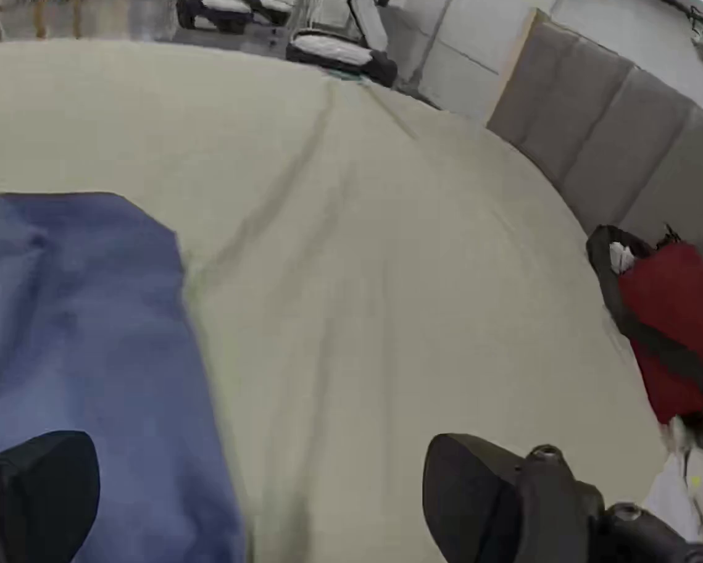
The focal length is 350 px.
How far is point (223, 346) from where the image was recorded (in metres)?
0.17

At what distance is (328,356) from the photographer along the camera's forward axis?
0.651 feet

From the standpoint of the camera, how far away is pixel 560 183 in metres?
0.65

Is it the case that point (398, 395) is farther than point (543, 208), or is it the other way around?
point (543, 208)

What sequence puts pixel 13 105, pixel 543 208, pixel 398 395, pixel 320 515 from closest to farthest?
pixel 320 515, pixel 398 395, pixel 13 105, pixel 543 208

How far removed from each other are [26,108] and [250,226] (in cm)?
33.1

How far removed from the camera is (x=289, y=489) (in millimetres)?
140

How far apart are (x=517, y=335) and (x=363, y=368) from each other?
0.17 m

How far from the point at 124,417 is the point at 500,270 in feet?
1.14

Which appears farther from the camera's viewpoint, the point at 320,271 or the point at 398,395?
the point at 320,271

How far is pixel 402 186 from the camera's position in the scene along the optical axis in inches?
15.39

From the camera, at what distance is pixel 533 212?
51.7 centimetres

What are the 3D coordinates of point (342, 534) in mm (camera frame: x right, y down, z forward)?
(3, 116, 135)

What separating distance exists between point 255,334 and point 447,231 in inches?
9.56

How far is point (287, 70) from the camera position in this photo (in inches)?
24.12

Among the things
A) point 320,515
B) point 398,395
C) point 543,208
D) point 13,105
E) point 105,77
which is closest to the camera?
point 320,515

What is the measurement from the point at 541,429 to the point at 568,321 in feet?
0.54

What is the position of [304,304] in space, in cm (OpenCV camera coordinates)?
(-2.9, 1.4, 21.7)

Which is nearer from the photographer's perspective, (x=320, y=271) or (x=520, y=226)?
(x=320, y=271)

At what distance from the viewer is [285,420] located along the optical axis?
16.2 centimetres

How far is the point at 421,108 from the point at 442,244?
1.762 feet

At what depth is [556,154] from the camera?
663 mm

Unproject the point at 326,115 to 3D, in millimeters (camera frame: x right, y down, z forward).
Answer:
(-27, -237, 469)
